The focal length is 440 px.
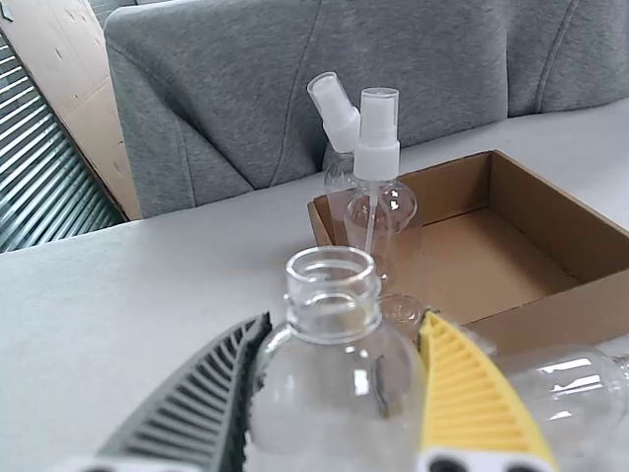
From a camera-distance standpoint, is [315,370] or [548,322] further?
[548,322]

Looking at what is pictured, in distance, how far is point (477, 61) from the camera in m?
0.376

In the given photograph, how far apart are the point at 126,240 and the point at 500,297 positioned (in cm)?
34.8

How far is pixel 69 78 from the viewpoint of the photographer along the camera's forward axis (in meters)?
0.974

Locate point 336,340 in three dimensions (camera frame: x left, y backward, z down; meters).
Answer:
(-0.005, -0.097, 0.023)

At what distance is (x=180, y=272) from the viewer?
1.265 ft

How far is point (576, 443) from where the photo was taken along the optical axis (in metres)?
0.207

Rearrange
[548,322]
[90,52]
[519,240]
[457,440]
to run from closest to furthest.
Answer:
[457,440]
[548,322]
[519,240]
[90,52]

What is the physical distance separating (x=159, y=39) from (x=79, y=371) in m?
0.252

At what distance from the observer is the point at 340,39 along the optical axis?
0.342 meters

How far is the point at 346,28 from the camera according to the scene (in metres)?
0.335

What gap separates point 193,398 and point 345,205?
0.183 m

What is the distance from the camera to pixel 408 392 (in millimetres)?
98

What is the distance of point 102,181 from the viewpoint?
1041 millimetres

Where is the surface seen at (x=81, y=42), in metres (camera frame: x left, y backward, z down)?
(0.541, -1.040, -0.448)

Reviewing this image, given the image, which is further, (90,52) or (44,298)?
(90,52)

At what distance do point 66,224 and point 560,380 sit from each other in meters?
0.955
